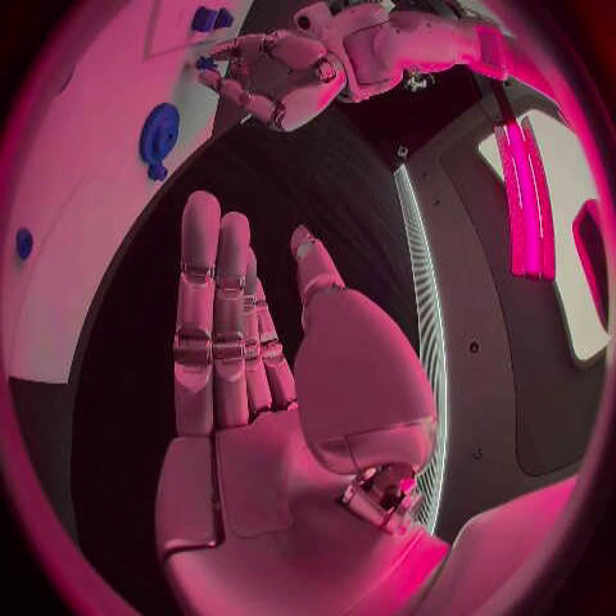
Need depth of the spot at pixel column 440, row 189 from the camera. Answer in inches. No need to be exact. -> Roughly 50 inches
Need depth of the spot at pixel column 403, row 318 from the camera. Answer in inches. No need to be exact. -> Roughly 40 inches
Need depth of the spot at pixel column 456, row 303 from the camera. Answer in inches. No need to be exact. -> Roughly 41 inches
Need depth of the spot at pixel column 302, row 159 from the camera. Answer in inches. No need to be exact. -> Roughly 30 inches
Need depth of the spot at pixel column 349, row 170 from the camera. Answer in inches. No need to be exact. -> Roughly 41 inches
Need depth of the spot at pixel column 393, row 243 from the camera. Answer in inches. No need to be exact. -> Roughly 47 inches
